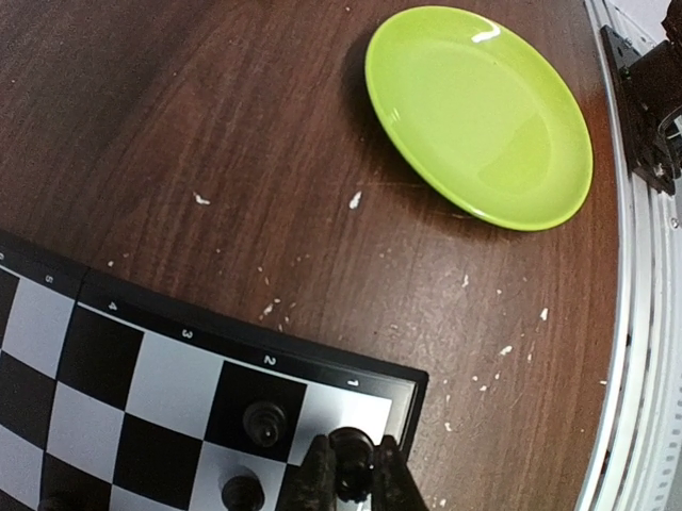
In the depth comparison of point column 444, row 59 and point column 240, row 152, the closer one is point column 240, row 152.
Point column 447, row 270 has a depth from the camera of 16.5 centimetres.
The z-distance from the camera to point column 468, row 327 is 16.2 centimetres.
